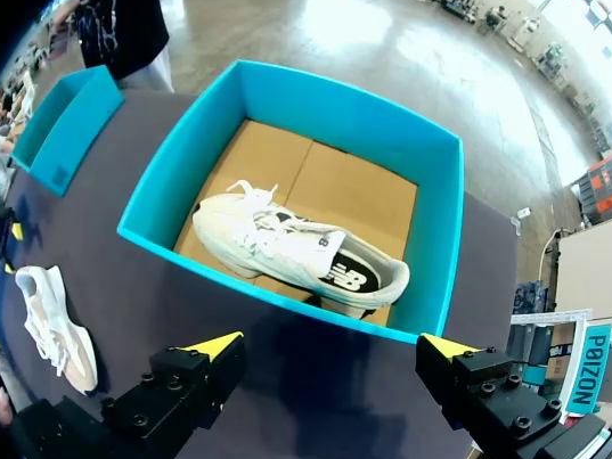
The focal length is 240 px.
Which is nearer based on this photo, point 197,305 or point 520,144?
point 197,305

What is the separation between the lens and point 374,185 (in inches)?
15.84

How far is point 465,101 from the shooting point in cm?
176.9

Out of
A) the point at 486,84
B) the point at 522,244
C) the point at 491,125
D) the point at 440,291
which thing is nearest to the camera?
the point at 440,291

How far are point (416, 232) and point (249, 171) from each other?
0.960ft

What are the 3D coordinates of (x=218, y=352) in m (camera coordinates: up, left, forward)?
(-0.048, 0.037, 0.083)

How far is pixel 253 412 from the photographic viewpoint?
0.911 ft

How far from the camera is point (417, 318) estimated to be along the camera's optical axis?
25.7 cm

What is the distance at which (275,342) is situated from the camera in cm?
31.7

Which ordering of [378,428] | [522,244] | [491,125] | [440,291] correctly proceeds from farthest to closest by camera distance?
[491,125]
[522,244]
[378,428]
[440,291]

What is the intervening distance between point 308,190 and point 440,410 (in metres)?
0.465

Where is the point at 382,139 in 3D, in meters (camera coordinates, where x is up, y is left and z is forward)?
(0.149, -0.120, 0.357)

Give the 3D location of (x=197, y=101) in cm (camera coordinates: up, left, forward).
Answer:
(17.3, 14.9, 26.8)

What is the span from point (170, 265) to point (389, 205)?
37.7 cm

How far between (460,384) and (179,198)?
1.209 ft

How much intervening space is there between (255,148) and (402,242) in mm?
301

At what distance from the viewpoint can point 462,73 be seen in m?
1.987

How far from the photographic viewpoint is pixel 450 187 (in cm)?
28.5

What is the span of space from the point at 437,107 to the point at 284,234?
2083mm

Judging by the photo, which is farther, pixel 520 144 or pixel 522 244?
pixel 520 144

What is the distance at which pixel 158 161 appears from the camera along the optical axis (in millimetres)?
242

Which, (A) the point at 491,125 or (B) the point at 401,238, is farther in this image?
(A) the point at 491,125

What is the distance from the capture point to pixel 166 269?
1.095ft
